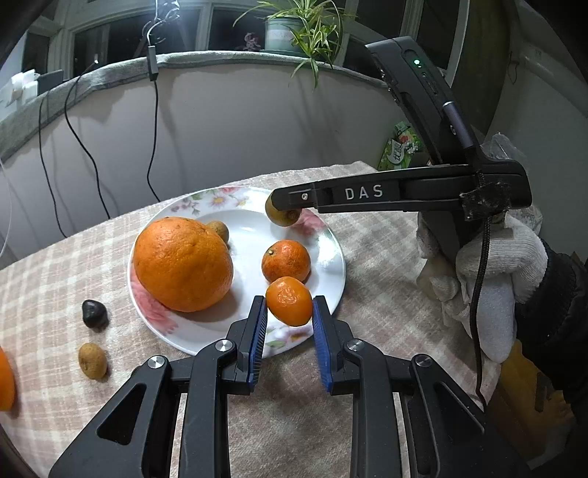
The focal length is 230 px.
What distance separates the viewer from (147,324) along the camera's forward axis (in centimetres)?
11.7

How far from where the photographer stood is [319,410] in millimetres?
122

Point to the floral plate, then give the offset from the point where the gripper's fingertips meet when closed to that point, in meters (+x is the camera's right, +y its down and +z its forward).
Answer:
(330, 272), offset (0.034, -0.012, 0.050)

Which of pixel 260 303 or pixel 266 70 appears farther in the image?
pixel 266 70

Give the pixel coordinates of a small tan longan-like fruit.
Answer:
(219, 230)

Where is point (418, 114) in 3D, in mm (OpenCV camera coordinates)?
(66, -67, 89)

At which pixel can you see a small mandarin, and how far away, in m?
(289,301), 0.114 m

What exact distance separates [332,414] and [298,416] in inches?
0.92

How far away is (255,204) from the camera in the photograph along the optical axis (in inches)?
9.19

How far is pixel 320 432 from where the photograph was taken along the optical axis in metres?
0.111

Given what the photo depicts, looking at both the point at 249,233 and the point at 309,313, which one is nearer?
the point at 309,313

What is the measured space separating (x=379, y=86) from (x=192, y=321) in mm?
732

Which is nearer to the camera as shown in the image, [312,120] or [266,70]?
[266,70]

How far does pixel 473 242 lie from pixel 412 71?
0.342 feet

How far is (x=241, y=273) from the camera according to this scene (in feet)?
0.638

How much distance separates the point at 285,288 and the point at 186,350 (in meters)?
0.070

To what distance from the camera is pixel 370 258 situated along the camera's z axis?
23.9 cm

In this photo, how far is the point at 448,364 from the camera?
0.150 meters

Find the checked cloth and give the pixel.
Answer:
(386,257)

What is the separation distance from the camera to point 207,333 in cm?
13.6

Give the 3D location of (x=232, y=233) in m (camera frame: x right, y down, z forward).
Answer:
(-0.057, -0.011, 0.223)
